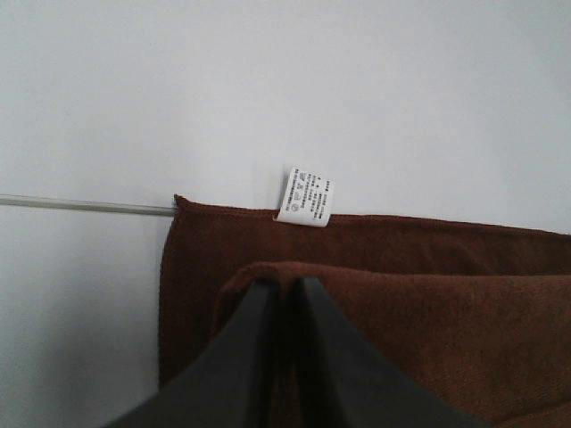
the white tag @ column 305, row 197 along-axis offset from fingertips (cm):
10.8
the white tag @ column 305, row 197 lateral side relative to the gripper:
right
